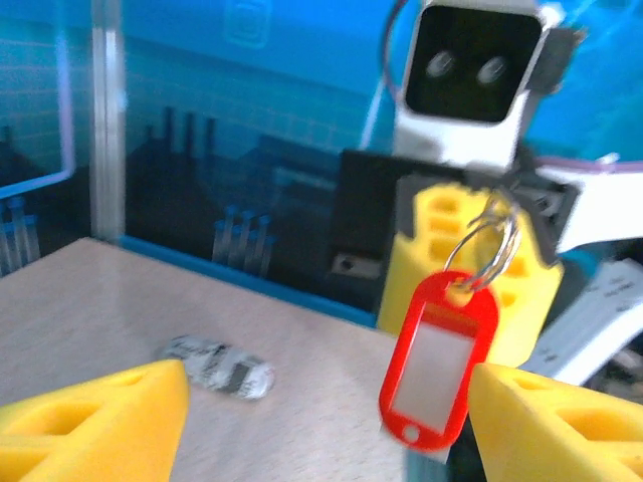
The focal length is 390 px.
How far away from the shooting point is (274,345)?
65.2 centimetres

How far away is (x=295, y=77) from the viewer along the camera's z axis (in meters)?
0.668

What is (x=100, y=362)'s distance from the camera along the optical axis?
1.796 ft

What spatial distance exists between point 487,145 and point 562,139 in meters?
0.557

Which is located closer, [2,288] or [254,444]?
[254,444]

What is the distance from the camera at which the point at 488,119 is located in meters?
0.149

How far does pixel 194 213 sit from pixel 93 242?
21.7 cm

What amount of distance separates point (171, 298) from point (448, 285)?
67.9cm

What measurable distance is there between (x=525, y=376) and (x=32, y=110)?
0.782m

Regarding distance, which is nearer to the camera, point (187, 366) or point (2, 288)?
point (187, 366)

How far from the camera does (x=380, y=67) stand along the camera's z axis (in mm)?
632

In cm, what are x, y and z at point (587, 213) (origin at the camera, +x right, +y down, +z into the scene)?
(19.8, -2.0, 28.9)

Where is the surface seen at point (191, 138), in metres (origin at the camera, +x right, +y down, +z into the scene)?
(-0.251, -0.198, 0.754)

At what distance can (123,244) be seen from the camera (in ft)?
2.849

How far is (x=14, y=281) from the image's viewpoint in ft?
2.134

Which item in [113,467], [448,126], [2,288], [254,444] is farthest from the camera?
[2,288]

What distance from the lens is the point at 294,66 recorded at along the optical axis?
661 millimetres

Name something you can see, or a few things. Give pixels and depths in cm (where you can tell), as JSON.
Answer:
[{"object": "keyring", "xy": [489, 243]}, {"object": "red oblong tag", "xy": [437, 367], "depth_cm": 10.4}]
